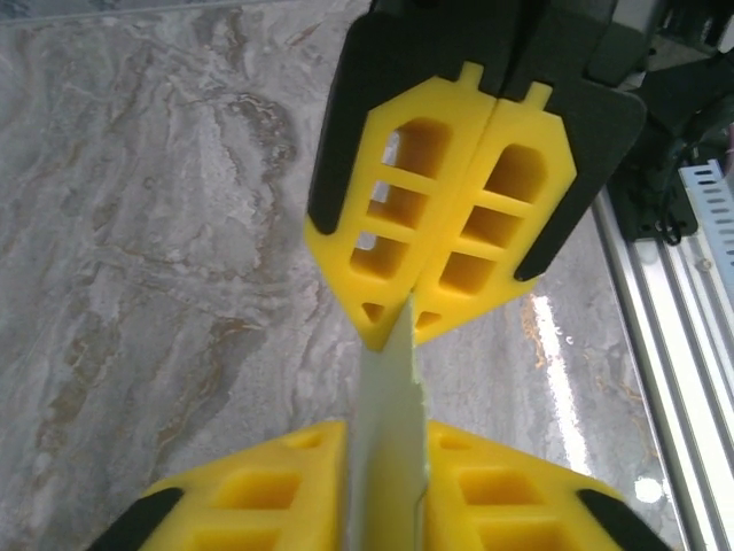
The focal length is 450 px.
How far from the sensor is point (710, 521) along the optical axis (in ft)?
1.14

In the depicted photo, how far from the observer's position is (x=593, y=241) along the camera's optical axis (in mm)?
428

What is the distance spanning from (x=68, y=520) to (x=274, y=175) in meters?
0.35

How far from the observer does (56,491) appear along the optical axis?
1.191ft

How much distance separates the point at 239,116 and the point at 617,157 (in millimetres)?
466

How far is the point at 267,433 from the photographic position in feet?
1.23

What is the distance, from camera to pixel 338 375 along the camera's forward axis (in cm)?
39.1

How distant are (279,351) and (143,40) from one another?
0.40 metres

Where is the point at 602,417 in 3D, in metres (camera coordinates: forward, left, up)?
(0.376, -0.194, -0.119)

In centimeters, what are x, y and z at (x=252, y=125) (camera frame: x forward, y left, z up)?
(47.6, 12.7, 16.0)

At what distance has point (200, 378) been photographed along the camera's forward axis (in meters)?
0.39

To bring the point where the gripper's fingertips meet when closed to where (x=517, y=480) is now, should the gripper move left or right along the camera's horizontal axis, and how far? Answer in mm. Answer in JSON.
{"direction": "right", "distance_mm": 21}

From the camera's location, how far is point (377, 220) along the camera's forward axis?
3.40 inches

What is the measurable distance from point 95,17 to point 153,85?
0.13 m

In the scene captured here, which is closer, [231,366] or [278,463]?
[278,463]

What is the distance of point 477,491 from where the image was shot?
2.80 inches

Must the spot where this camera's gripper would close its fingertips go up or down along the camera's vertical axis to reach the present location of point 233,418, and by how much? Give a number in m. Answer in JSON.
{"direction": "down", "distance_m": 0.085}

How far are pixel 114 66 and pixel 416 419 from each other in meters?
0.59

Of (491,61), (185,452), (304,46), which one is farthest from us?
(304,46)

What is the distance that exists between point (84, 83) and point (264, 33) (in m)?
0.21

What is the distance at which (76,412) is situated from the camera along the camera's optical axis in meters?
0.38

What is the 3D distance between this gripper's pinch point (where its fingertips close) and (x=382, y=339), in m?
0.02

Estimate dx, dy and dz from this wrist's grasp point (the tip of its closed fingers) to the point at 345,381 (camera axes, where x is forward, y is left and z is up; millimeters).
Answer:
(296, 24, -56)

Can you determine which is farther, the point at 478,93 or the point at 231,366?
the point at 231,366

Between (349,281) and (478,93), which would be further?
(349,281)

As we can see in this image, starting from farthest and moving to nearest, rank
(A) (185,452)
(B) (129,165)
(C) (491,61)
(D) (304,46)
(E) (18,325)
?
1. (D) (304,46)
2. (B) (129,165)
3. (E) (18,325)
4. (A) (185,452)
5. (C) (491,61)

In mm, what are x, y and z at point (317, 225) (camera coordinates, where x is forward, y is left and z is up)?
(86, 11, 10)
